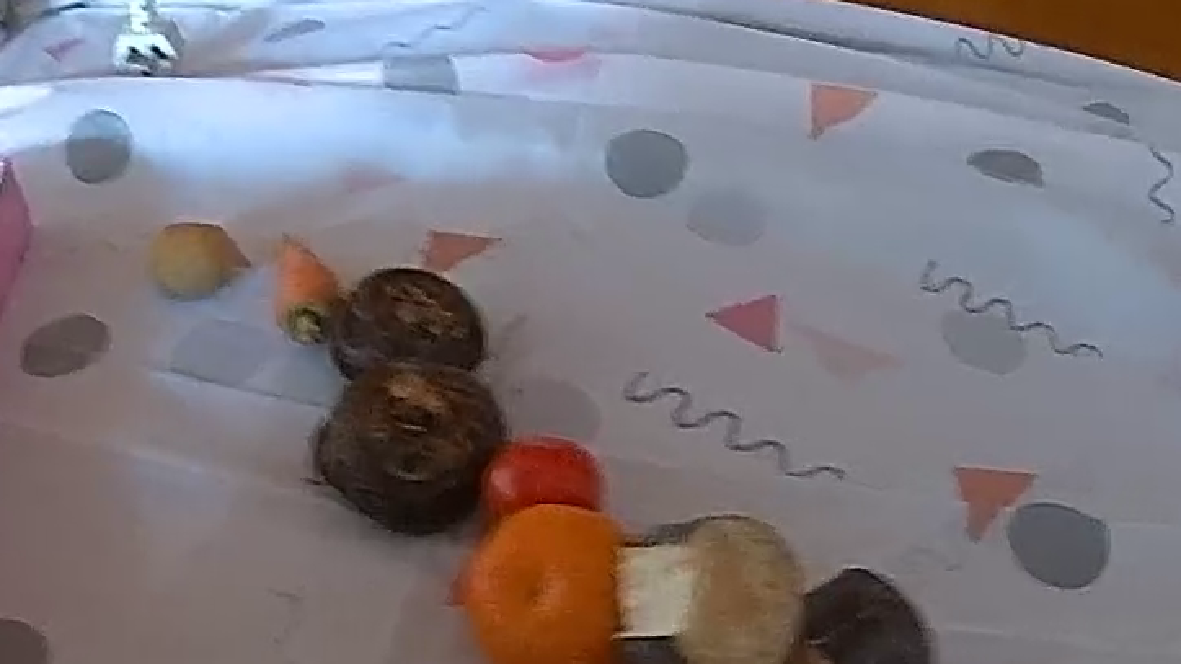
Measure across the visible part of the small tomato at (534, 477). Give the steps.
Actual span: about 2.8 cm
Edges: (485, 484), (598, 469)
Span in pixels = sqrt((598 - 485)^2 + (484 - 469)^2) = 114 px
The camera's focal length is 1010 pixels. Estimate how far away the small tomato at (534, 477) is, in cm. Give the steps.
Depth = focal length * actual span / span in pixels = 1010 * 2.8 / 114 = 24.8 cm
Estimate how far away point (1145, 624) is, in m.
0.238
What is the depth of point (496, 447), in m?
0.260
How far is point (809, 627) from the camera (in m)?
0.202
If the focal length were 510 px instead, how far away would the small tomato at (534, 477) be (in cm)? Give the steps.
Depth = focal length * actual span / span in pixels = 510 * 2.8 / 114 = 12.5 cm
